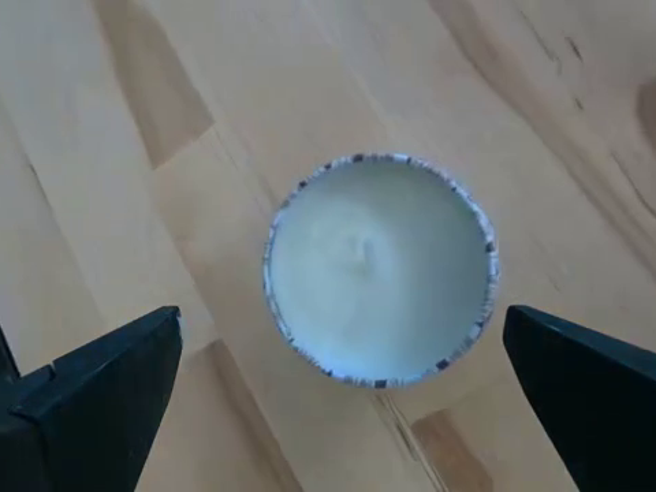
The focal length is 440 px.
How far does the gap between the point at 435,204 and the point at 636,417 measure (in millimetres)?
60

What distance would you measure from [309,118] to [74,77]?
0.112 metres

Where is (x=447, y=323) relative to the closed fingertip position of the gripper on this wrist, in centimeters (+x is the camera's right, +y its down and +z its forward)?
(2.4, 0.1, 0.4)

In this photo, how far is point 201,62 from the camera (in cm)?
17.0

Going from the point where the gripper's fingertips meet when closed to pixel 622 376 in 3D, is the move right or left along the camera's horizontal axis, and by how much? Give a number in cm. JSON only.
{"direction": "right", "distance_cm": 4.2}

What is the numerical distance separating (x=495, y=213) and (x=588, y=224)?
1.02 inches

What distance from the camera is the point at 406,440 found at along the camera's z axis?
14.3 cm

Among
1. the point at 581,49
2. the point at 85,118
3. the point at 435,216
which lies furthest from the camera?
the point at 85,118

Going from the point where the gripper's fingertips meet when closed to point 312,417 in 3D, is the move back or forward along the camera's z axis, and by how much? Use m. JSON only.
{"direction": "forward", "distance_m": 0.042}

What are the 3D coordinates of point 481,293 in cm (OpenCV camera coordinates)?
(3.8, 1.2, 11.0)

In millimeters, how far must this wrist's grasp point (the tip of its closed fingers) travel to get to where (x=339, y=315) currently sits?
10

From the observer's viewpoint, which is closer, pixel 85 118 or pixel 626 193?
pixel 626 193

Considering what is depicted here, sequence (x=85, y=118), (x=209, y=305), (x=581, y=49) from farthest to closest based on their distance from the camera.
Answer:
1. (x=85, y=118)
2. (x=209, y=305)
3. (x=581, y=49)

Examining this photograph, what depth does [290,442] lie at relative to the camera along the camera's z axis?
153mm

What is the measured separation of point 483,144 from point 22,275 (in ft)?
0.641

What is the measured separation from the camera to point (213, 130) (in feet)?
0.548

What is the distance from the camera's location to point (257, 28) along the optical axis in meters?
0.164

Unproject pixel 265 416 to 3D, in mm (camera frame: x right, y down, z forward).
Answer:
(-22, 61, 156)

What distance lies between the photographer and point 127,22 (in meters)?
0.181

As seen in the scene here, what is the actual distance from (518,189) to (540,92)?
1.21 inches

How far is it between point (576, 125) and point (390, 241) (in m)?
0.070

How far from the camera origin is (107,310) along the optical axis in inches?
6.92

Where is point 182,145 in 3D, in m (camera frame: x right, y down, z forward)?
(-0.057, -0.039, 0.170)

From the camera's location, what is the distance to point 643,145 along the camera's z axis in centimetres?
13.0

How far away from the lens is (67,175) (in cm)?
18.5

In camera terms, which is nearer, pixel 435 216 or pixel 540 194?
pixel 435 216

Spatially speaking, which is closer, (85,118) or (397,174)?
(397,174)
